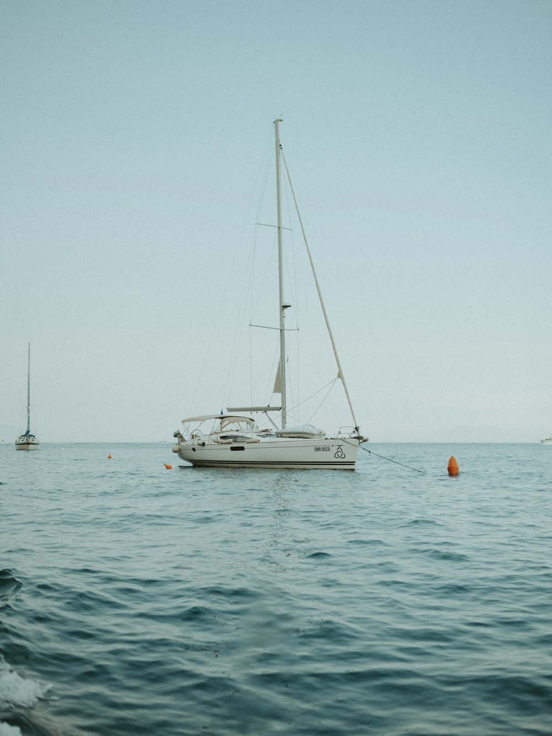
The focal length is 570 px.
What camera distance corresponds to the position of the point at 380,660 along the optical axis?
5.78m

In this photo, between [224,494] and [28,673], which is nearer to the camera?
[28,673]

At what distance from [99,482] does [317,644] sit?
99.2 ft

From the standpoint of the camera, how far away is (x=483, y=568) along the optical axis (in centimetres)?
1008

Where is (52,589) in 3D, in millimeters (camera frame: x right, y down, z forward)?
(-3338, 3309, 8531)

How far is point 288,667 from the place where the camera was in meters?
5.57

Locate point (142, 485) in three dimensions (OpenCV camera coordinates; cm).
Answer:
(-729, 643, 3122)

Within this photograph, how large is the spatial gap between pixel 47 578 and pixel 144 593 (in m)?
1.99

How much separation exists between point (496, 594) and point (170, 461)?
6652 centimetres

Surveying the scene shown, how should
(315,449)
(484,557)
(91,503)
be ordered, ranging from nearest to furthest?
(484,557), (91,503), (315,449)

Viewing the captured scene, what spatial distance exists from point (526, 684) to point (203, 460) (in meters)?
34.0

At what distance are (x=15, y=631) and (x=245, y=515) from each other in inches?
426

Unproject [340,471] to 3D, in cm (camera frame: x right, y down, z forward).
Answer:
(392, 623, 3447)

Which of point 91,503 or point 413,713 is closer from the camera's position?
point 413,713

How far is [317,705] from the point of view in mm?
4781

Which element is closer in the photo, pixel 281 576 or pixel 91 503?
pixel 281 576

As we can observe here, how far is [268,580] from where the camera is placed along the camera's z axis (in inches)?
353

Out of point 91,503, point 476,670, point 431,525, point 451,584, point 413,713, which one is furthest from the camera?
point 91,503

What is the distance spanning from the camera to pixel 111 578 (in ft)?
30.3

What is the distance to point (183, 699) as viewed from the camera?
4.87m

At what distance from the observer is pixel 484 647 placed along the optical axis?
242 inches

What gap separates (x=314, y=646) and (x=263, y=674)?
96 cm

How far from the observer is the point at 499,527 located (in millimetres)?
15250
